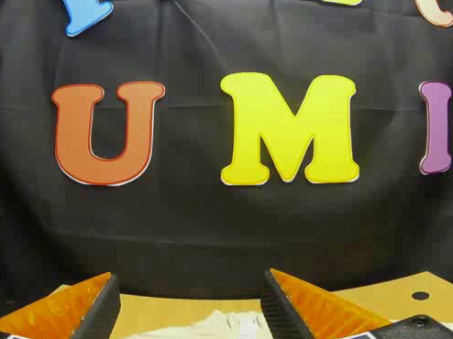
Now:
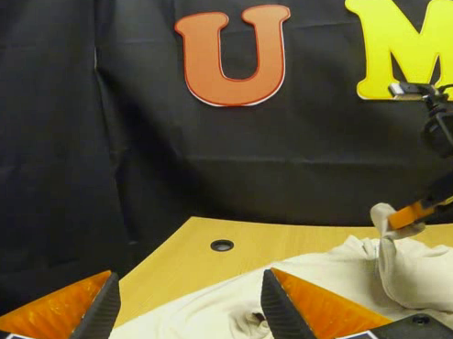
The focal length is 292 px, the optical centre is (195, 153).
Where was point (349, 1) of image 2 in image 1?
[226, 81]
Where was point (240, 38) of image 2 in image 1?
[112, 115]
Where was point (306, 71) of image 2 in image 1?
[175, 152]
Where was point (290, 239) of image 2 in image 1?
[156, 311]
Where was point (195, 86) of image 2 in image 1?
[64, 161]
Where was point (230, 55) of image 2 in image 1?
[101, 132]
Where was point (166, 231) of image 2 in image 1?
[37, 298]
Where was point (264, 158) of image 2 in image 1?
[125, 237]
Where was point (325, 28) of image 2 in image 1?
[197, 110]
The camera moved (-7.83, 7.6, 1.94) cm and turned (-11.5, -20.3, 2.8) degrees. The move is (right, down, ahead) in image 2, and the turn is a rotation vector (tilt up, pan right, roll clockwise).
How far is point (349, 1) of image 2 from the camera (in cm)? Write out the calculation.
Match in image 1: (226, 81)
Lens distortion: too large to triangulate
Estimated depth ≈ 52.9 cm
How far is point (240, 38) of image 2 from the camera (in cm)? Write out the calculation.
Match in image 1: (112, 115)
Lens distortion: too large to triangulate
Estimated depth ≈ 66.4 cm
